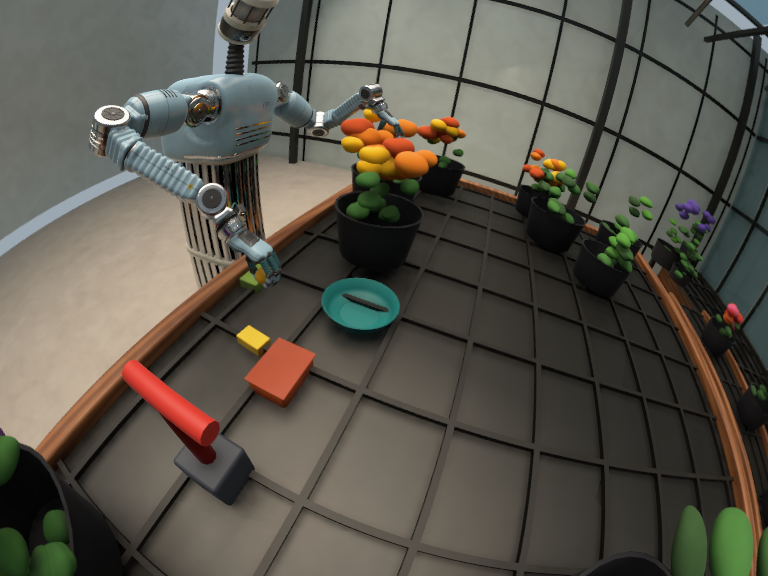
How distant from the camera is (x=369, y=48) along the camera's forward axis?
329.0 centimetres

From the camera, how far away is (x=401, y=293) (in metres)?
1.018

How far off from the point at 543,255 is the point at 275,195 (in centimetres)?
295.1

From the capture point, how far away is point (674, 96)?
2140 mm

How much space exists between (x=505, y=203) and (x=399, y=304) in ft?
4.884

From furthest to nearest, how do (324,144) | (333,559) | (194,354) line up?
(324,144) > (194,354) > (333,559)

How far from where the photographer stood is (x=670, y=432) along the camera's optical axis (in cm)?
63.9

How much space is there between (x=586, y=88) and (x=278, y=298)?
13.393 ft

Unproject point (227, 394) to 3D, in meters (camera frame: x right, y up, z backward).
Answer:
(-0.359, -0.244, -0.625)

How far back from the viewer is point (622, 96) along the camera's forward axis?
250.5 centimetres

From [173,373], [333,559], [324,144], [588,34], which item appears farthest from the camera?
[324,144]

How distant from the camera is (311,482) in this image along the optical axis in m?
0.493

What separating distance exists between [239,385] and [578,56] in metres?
4.393

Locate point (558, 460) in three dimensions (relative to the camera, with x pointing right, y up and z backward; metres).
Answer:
(0.421, -0.416, -0.591)

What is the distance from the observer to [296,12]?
3.179 m

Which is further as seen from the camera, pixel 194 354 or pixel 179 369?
pixel 194 354

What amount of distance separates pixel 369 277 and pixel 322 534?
795mm

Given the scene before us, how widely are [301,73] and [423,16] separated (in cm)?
184.7

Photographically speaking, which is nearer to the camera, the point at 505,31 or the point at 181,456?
the point at 181,456

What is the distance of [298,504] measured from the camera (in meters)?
0.453

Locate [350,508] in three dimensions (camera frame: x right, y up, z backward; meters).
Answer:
(-0.063, -0.412, -0.480)

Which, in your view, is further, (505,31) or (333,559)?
(505,31)

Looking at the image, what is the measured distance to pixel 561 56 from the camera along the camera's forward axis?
101.02 inches
